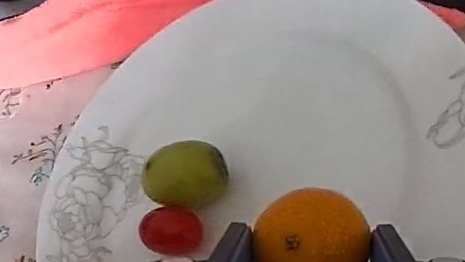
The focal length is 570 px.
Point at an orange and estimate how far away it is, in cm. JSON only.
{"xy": [314, 236], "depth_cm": 13.6}
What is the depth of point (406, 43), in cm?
22.7
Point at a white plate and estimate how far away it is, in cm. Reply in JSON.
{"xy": [343, 85], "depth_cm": 23.6}
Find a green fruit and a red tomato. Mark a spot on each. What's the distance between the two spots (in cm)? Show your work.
Green fruit: at (184, 175), depth: about 21.4 cm
Red tomato: at (166, 229), depth: about 20.9 cm
Difference in the image plane: about 2.2 cm
Depth difference = 21.4 - 20.9 = 0.5 cm
Straight-line distance = sqrt(difference in the image plane^2 + depth difference^2) = sqrt(2.2^2 + 0.5^2) = 2.3 cm
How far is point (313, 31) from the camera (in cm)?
25.6
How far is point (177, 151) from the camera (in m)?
0.218
